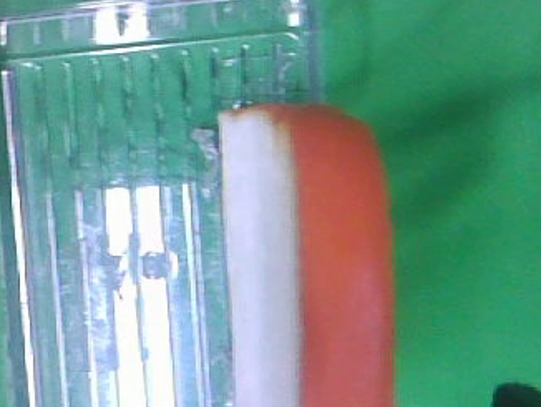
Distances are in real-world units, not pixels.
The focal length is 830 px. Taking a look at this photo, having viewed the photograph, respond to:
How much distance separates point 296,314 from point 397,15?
155 millimetres

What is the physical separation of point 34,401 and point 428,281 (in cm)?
15.4

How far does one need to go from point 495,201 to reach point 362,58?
0.067 metres

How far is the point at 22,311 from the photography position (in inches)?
12.15

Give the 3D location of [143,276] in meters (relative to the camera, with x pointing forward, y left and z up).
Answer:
(0.303, 0.047, -0.027)

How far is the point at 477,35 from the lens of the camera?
0.288m

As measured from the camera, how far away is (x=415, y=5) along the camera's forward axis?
0.951ft

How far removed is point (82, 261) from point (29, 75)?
71 millimetres

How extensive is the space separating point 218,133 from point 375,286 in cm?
14.6

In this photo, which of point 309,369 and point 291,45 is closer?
point 309,369

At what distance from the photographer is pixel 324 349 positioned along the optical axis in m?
0.161

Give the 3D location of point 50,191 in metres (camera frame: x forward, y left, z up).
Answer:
(0.306, 0.082, 0.004)

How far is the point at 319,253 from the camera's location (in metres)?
0.165

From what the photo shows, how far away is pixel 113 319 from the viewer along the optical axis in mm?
305

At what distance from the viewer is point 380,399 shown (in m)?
0.166

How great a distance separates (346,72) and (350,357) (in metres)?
0.153

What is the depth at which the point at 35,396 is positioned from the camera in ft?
1.016

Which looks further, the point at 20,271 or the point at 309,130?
the point at 20,271

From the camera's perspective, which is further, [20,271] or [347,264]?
[20,271]

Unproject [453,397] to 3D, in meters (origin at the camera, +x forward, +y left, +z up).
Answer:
(0.293, -0.064, -0.069)

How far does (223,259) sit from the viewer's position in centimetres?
29.9
